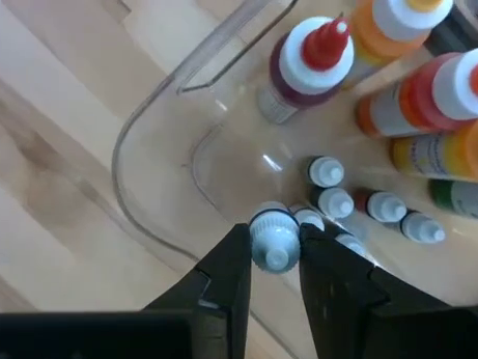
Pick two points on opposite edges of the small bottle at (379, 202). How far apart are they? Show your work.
True size ≈ 1.8 cm
Opposite edges: (374, 218), (383, 191)
Apparent size = √((383 − 374)² + (218 − 191)²) = 28 px
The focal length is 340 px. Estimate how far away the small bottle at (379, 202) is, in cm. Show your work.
Depth = focal length × true size ÷ apparent size = 340 × 1.8 ÷ 28 = 21.9 cm
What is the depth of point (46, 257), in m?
0.23
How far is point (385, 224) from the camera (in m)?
0.23
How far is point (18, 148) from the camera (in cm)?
22.1
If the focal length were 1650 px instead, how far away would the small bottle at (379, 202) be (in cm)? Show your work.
Depth = focal length × true size ÷ apparent size = 1650 × 1.8 ÷ 28 = 106.1 cm
